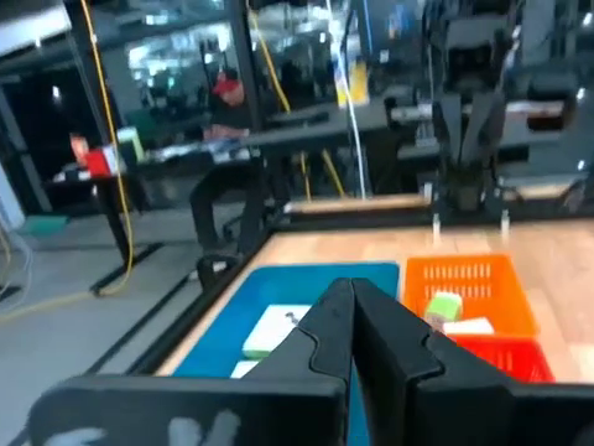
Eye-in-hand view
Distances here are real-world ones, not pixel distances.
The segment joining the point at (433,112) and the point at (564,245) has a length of 30 cm.
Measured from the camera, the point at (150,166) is 210 cm away.
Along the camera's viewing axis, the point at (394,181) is 103 cm out.
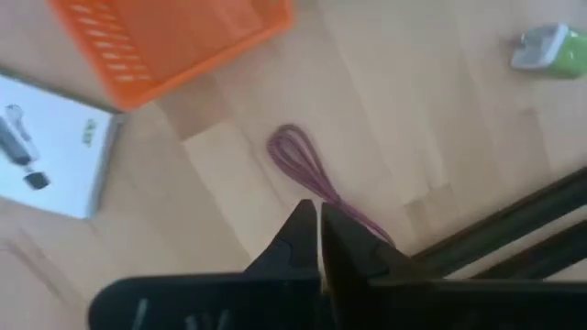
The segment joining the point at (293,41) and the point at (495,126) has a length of 19 cm.
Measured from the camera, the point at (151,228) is 24 cm away.
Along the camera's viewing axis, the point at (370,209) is 27 cm out.
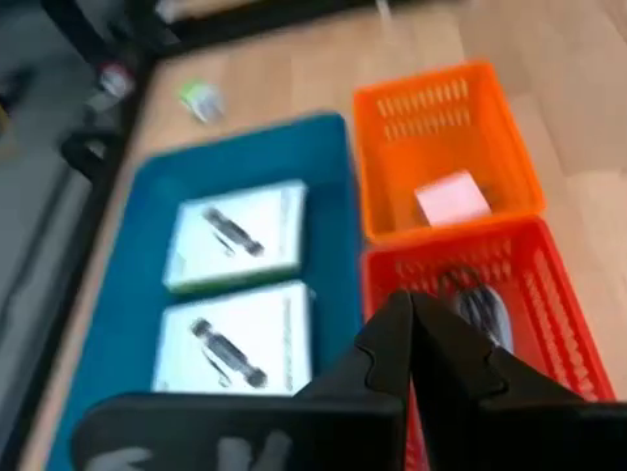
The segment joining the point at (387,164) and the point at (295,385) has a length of 20 cm.
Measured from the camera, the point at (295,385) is 27 cm away.
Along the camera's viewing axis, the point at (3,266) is 175 cm out.
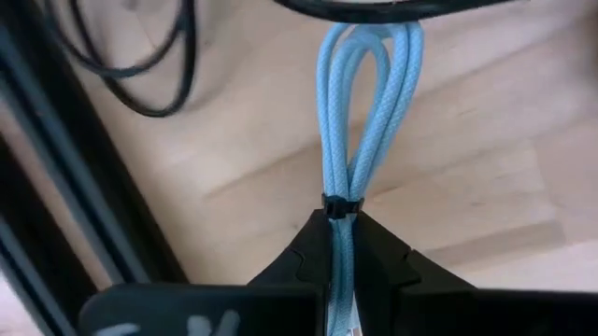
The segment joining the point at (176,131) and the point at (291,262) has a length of 9 cm.
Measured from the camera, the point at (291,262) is 7 cm away.
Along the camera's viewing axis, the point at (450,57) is 11 cm out.
